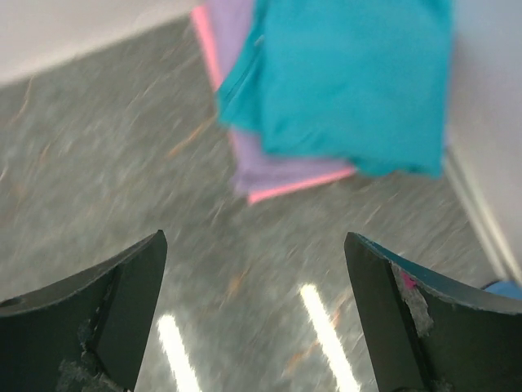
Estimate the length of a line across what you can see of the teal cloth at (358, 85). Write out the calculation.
Actual size ≈ 22.0 cm
Opposite edges: (224, 82), (447, 88)
Apparent size = √((447 - 224)² + (88 - 82)²) = 223 px
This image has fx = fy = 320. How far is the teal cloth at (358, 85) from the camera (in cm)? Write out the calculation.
Distance from the camera = focal length · actual size / apparent size = 320 · 22.0 / 223 = 31.6 cm
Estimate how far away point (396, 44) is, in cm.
30.5
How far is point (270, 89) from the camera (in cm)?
30.7
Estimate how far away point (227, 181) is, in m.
0.37
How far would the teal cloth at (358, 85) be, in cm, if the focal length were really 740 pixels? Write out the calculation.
Distance from the camera = focal length · actual size / apparent size = 740 · 22.0 / 223 = 73.0 cm
